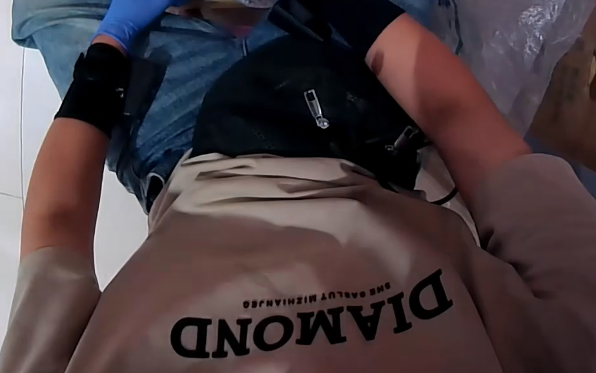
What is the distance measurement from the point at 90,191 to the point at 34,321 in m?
0.17

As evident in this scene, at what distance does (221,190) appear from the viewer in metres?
0.36

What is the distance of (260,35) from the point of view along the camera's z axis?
45.7cm

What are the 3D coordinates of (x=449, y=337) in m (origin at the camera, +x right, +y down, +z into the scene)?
(0.089, 0.086, 0.204)

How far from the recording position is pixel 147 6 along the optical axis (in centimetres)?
43.5

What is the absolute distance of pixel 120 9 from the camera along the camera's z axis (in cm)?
42.0

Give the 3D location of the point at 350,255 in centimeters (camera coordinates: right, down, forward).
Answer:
(4.1, 5.2, 29.7)

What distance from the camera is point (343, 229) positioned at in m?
0.32

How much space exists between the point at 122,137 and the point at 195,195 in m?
0.15

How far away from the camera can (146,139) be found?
0.45 metres

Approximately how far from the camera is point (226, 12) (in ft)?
2.88

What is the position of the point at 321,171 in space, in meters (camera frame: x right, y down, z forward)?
(0.021, -0.013, 0.353)

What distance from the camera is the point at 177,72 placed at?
17.94 inches

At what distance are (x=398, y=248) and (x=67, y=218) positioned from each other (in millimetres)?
295

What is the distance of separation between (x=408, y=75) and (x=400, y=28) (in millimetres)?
47

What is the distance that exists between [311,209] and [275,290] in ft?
0.27

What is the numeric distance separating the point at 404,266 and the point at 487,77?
273 mm

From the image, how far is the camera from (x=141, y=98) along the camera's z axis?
1.406 feet
